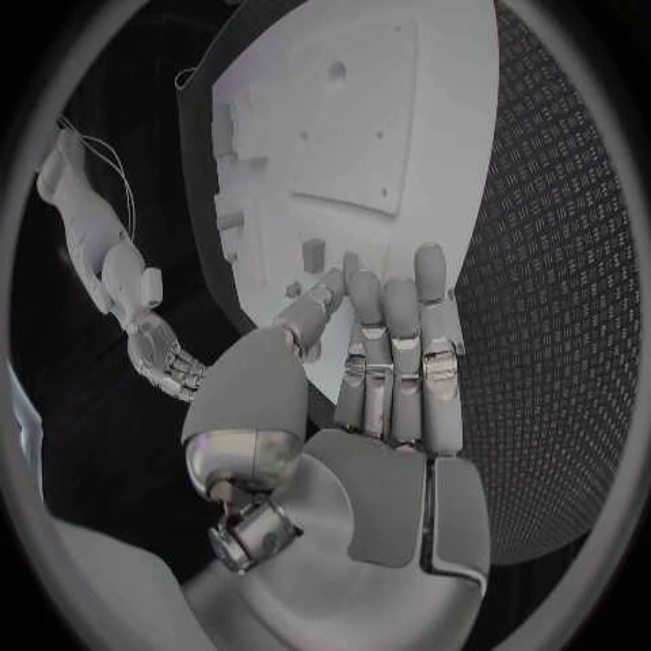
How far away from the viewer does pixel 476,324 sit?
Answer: 0.110 metres
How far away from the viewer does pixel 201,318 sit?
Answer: 1.156 metres
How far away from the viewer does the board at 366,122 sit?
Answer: 0.093 metres
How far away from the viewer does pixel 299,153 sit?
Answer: 0.134 metres
